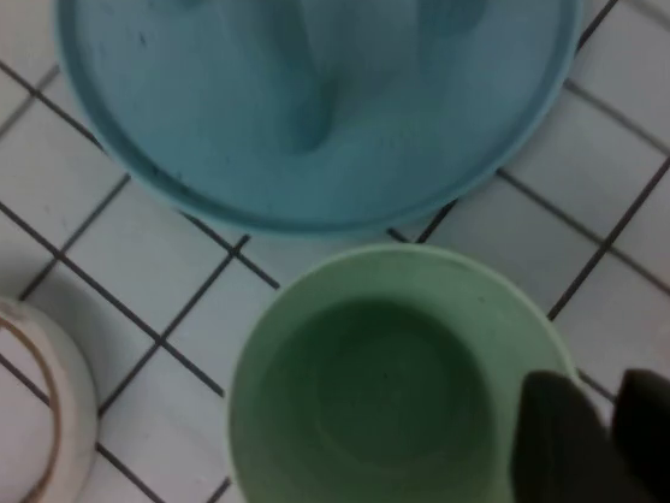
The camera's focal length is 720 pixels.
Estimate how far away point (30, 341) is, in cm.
24.6
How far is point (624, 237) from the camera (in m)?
0.255
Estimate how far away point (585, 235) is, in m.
0.256
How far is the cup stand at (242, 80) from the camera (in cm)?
26.1
